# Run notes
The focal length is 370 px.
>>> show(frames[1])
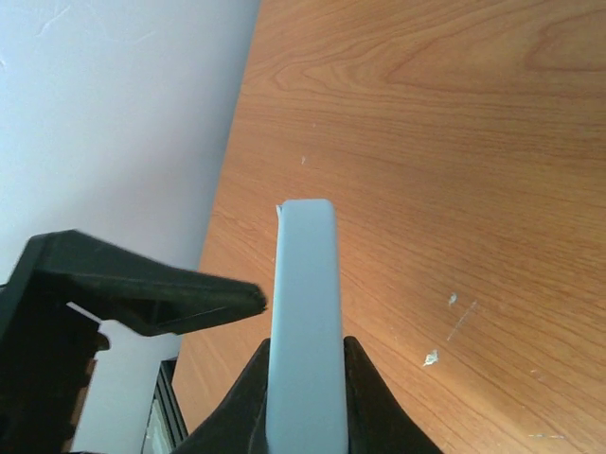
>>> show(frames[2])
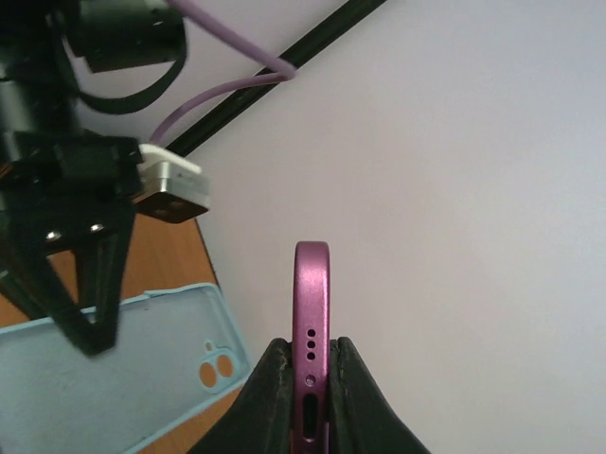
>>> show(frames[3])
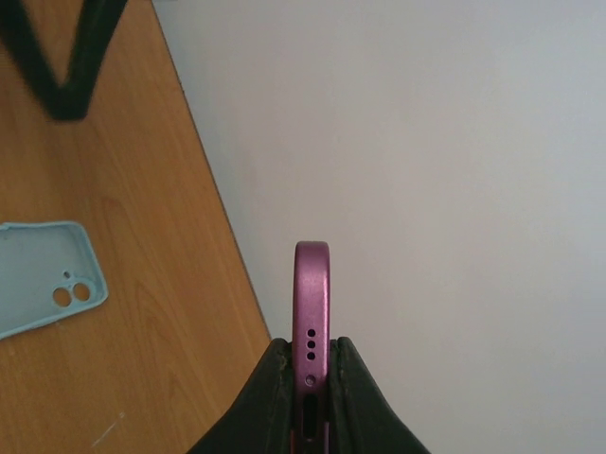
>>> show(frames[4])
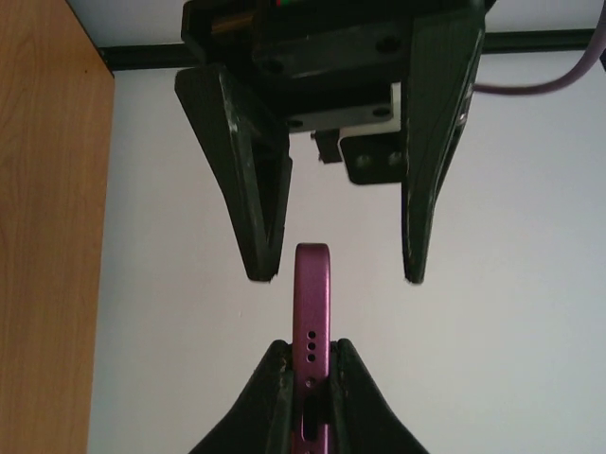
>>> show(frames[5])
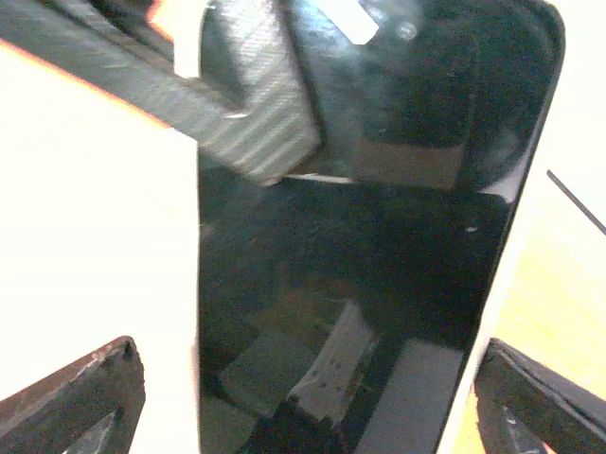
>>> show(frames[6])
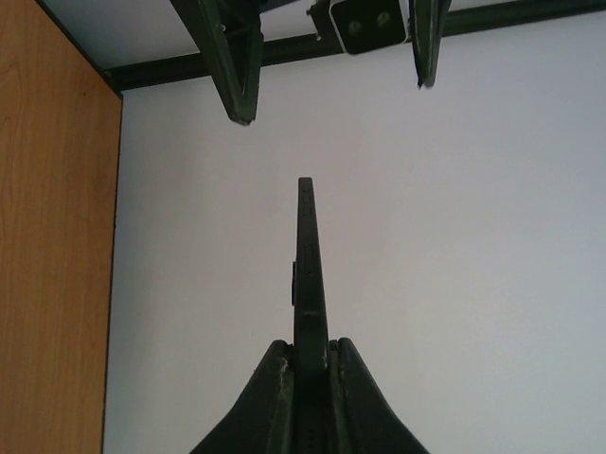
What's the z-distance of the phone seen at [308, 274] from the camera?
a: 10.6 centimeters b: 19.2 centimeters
a
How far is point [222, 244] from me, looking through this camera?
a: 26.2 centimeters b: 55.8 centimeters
b
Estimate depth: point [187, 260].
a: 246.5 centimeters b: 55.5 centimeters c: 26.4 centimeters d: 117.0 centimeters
b
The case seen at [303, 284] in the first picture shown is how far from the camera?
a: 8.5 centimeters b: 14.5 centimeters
a
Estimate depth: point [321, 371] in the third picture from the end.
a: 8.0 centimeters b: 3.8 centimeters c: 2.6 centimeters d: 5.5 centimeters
a
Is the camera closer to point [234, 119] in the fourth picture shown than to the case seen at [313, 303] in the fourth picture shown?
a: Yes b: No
b
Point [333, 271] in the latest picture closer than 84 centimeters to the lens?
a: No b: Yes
b
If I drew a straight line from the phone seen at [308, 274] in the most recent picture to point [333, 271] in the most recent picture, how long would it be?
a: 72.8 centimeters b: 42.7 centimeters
b
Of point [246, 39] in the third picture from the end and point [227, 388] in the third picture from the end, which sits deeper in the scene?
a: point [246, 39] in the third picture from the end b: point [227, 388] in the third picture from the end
b
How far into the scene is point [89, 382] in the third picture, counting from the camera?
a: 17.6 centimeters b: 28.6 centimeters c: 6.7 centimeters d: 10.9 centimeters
b
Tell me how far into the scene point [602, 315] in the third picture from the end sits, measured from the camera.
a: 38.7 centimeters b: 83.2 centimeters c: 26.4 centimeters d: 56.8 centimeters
d
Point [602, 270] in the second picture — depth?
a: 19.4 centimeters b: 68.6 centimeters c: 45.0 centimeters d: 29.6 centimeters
c
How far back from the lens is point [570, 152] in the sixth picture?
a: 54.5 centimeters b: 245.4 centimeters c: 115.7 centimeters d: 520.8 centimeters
a
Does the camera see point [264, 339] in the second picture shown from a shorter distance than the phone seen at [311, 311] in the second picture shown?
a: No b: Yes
a
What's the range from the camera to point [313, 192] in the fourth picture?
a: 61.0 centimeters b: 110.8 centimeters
a
